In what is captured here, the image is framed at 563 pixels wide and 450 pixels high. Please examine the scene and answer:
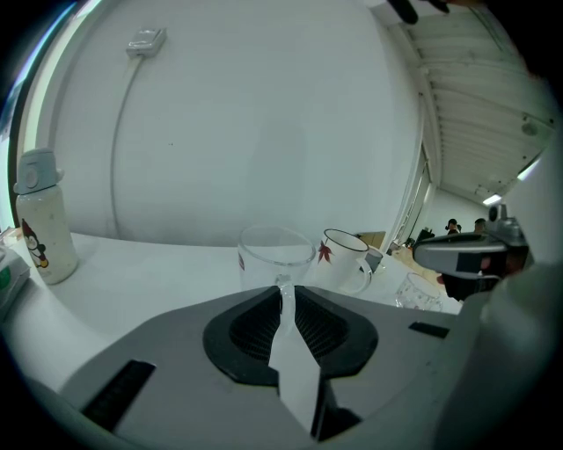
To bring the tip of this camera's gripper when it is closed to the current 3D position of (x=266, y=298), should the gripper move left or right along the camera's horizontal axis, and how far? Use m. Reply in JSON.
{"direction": "left", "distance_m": 0.018}

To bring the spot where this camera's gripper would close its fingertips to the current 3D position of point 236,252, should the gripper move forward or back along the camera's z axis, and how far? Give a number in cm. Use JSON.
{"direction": "forward", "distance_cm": 15.8}

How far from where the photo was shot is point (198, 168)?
289 mm

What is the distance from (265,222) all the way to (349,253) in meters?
0.302

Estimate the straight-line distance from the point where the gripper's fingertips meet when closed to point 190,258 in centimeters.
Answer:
20.4

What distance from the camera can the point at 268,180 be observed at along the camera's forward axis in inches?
15.33

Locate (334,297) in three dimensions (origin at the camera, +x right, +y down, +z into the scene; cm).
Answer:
(3.4, 4.8, 7.6)

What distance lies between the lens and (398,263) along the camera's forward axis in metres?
0.370

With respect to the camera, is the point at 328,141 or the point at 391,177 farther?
the point at 391,177

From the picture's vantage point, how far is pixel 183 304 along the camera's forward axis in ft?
0.425

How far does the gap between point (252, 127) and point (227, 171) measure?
139 mm

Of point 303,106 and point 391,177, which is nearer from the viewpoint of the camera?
point 303,106

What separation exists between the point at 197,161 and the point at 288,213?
32.3 centimetres

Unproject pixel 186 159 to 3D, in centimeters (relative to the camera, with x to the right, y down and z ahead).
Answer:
(-23.5, -15.8, 26.8)

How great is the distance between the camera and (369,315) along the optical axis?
0.162 ft

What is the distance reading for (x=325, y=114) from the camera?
380mm

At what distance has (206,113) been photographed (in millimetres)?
244

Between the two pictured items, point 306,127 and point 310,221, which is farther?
point 310,221

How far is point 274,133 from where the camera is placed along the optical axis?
1.113 ft

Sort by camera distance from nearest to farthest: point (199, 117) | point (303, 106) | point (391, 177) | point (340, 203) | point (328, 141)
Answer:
1. point (199, 117)
2. point (303, 106)
3. point (328, 141)
4. point (340, 203)
5. point (391, 177)

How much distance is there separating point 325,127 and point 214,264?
53.7 cm

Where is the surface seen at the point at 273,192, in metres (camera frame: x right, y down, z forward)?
(-0.029, -0.099, 0.410)

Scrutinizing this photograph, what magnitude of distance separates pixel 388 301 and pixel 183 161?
0.553m

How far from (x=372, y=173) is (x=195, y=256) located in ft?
2.788

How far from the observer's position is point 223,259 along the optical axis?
0.236m

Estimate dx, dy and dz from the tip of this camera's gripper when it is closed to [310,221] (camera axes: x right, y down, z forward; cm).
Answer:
(10.9, -5.9, 42.4)

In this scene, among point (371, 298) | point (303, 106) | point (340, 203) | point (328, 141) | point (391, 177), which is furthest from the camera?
point (391, 177)
